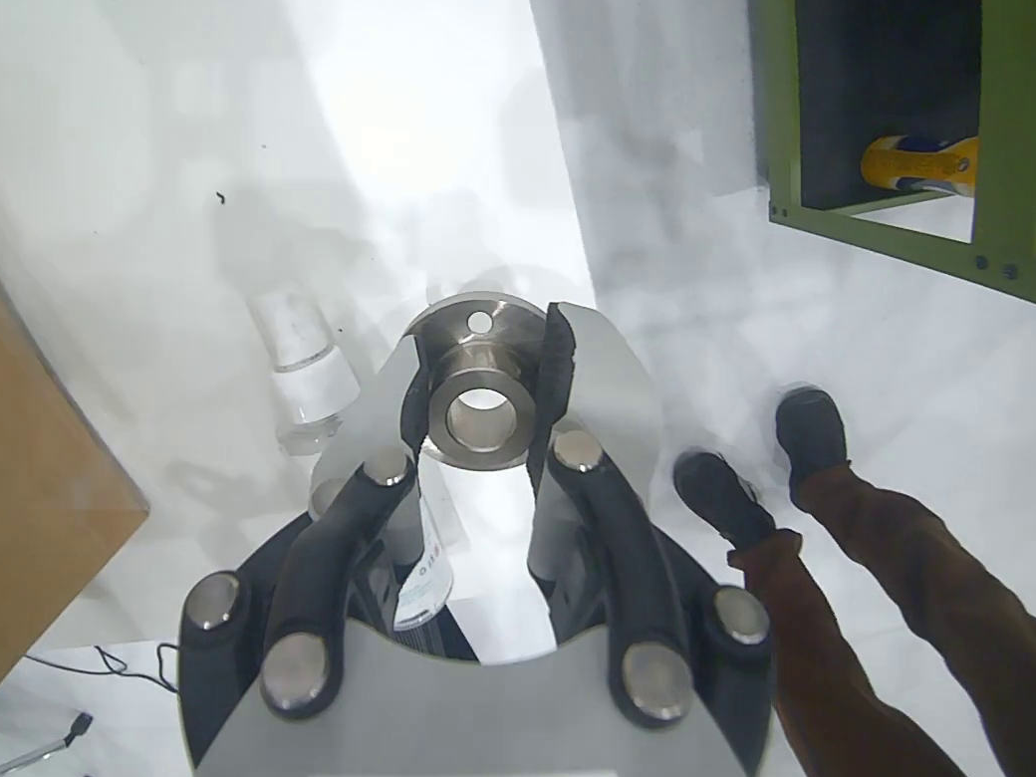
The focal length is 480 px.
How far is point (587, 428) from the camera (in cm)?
9.7
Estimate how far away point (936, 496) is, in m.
0.866
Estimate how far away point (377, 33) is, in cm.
13.9
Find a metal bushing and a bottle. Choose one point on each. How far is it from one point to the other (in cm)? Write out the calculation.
Metal bushing: at (480, 342), depth ≈ 13.1 cm
Bottle: at (312, 378), depth ≈ 16.4 cm
Gap across the image ≈ 5.9 cm
Depth gap = 16.4 - 13.1 = 3.3 cm
Distance = √(gap across the image² + depth gap²) = √(5.9² + 3.3²) = 6.8 cm
